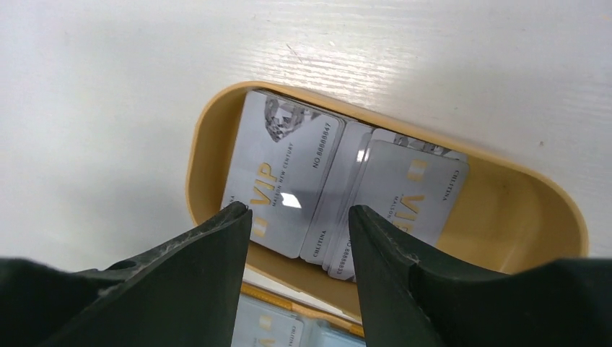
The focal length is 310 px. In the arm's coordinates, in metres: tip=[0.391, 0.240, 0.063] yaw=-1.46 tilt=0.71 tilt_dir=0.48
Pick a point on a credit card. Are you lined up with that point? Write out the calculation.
Credit card: at (322, 228)
Where the gripper would land if lowered vertically: (313, 195)
Offset right in the picture ≈ 0.006 m
Offset up in the picture ≈ -0.019 m
Picture right, in the arm's axes = (cos(yaw), sin(yaw)) = (cos(-1.46), sin(-1.46)) = (0.111, -0.994)
Picture up, in the arm's axes = (-sin(yaw), cos(yaw)) = (0.994, 0.111)
Move = offset right × picture right + offset up × picture up = 0.006 × (0.111, -0.994) + (-0.019) × (0.994, 0.111) = (-0.018, -0.008) m
Target = tip + move = (0.391, 0.240) + (-0.018, -0.008) = (0.373, 0.232) m
Length of the move = √((-0.018)² + (-0.008)²) = 0.01970 m
Lined up (within 0.02 m)? 0.01970 < 0.02, so yes
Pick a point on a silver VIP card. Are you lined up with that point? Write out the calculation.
Silver VIP card: at (287, 137)
Where the gripper would land if lowered vertically: (313, 195)
Offset right in the picture ≈ -0.015 m
Offset up in the picture ≈ 0.032 m
Picture right, in the arm's axes = (cos(yaw), sin(yaw)) = (cos(-1.46), sin(-1.46)) = (0.111, -0.994)
Picture up, in the arm's axes = (-sin(yaw), cos(yaw)) = (0.994, 0.111)
Move = offset right × picture right + offset up × picture up = -0.015 × (0.111, -0.994) + 0.032 × (0.994, 0.111) = (0.030, 0.018) m
Target = tip + move = (0.391, 0.240) + (0.030, 0.018) = (0.421, 0.258) m
Length of the move = √(0.030² + 0.018²) = 0.035 m
Lined up (within 0.02 m)? 0.035 ≥ 0.02, so no
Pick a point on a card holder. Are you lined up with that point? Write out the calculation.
Card holder: at (515, 228)
Where the gripper would land if lowered vertically: (313, 195)
Offset right in the picture ≈ 0.109 m
Offset up in the picture ≈ -0.015 m
Picture right, in the arm's axes = (cos(yaw), sin(yaw)) = (cos(-1.46), sin(-1.46)) = (0.111, -0.994)
Picture up, in the arm's axes = (-sin(yaw), cos(yaw)) = (0.994, 0.111)
Move = offset right × picture right + offset up × picture up = 0.109 × (0.111, -0.994) + (-0.015) × (0.994, 0.111) = (-0.003, -0.110) m
Target = tip + move = (0.391, 0.240) + (-0.003, -0.110) = (0.388, 0.130) m
Length of the move = √((-0.003)² + (-0.110)²) = 0.110 m
Lined up (within 0.02 m)? 0.110 ≥ 0.02, so no
